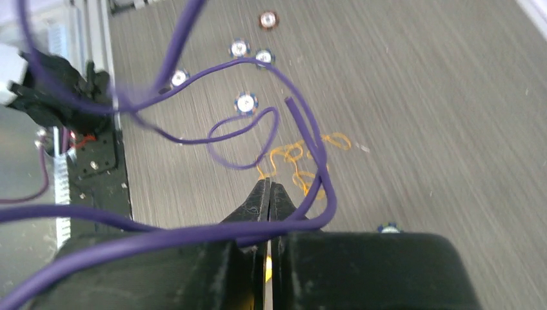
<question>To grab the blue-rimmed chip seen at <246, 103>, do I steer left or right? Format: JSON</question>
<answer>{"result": "left"}</answer>
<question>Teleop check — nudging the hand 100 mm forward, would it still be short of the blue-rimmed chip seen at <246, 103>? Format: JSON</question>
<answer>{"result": true}</answer>
